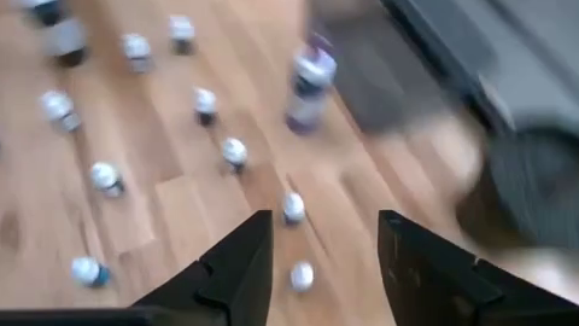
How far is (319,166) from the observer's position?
389 millimetres

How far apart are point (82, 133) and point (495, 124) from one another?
435mm

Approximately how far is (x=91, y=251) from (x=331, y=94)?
0.282 meters

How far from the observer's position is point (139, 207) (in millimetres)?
352

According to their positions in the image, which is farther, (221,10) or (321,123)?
(221,10)

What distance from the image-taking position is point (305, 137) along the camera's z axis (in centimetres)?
40.4

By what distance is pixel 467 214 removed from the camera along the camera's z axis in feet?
1.198

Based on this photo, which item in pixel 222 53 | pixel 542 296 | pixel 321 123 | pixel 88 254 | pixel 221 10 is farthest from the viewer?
pixel 221 10

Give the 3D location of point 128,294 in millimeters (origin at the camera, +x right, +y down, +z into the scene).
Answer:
(-131, 106, 316)

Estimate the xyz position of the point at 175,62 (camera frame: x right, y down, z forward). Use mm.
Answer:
(-127, -113, 435)

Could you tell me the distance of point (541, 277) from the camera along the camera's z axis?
35.5 centimetres

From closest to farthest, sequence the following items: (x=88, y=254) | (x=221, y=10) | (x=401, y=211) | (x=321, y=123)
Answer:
(x=88, y=254) < (x=401, y=211) < (x=321, y=123) < (x=221, y=10)

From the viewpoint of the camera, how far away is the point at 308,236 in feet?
1.163

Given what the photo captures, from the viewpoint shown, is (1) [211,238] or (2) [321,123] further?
(2) [321,123]

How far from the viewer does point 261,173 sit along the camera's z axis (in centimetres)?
38.0

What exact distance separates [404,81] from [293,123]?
6.08 inches

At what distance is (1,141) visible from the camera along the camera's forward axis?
14.58 inches

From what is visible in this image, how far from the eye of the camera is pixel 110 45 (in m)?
0.437

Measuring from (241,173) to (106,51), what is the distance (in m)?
0.214

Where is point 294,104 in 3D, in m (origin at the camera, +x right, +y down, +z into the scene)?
(0.005, -0.055, 0.368)

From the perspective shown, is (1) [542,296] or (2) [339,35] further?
(2) [339,35]

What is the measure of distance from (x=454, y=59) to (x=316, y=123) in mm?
196

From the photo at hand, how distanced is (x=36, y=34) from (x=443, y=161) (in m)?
0.469
